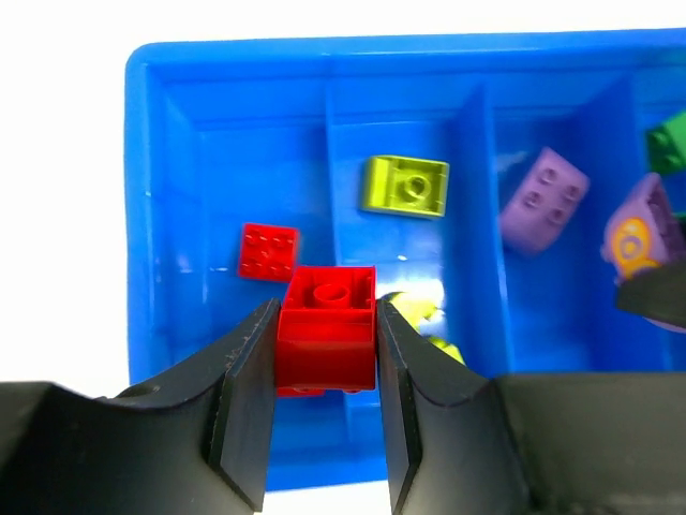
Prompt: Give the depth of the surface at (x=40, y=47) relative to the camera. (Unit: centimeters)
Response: Approximately 26.7 cm.

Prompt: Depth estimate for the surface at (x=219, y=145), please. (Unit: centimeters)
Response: It's 26.5 cm away.

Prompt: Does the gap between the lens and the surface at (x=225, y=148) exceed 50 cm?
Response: no

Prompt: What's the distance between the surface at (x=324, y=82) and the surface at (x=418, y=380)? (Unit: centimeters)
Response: 17.7 cm or so.

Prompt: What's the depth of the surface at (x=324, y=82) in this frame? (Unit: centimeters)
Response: It's about 21.2 cm away.

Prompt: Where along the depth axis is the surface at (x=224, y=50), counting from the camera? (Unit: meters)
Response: It's roughly 0.189 m from the lens.

